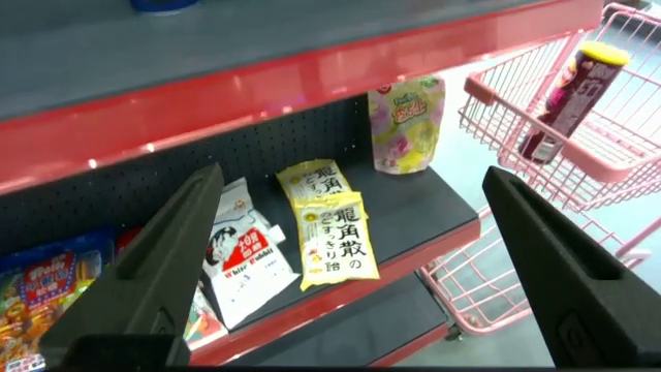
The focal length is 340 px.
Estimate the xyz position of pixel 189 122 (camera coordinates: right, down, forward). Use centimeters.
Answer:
(-10.1, -5.2, 24.4)

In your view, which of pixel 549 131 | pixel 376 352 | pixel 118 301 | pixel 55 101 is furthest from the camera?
pixel 376 352

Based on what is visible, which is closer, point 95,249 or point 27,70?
point 27,70

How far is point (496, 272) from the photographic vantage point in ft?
3.825

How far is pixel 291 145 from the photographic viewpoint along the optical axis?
71.7cm

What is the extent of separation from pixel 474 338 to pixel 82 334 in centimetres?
114.6

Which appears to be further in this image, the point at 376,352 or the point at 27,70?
the point at 376,352

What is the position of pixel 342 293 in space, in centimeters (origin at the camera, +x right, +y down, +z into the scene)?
(2.3, 17.1, 58.1)

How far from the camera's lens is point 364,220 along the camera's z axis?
25.18 inches

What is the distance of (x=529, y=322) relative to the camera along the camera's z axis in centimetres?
106.1

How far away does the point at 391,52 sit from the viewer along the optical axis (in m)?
0.288

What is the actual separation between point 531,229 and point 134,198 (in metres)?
0.683

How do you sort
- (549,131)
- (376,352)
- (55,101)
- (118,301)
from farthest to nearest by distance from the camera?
(376,352), (549,131), (55,101), (118,301)

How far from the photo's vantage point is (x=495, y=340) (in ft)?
3.342

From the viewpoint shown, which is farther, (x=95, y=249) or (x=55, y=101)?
(x=95, y=249)

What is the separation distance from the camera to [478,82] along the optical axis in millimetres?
614

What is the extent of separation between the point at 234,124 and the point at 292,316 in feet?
1.301

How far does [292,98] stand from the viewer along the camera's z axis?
10.57 inches

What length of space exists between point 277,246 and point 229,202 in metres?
0.120

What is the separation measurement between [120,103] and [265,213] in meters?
0.466

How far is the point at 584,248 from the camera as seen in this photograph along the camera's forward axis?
8.7 centimetres

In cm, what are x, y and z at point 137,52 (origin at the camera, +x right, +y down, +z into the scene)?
(-15.0, -11.1, 26.5)

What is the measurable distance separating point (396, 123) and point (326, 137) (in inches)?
6.02
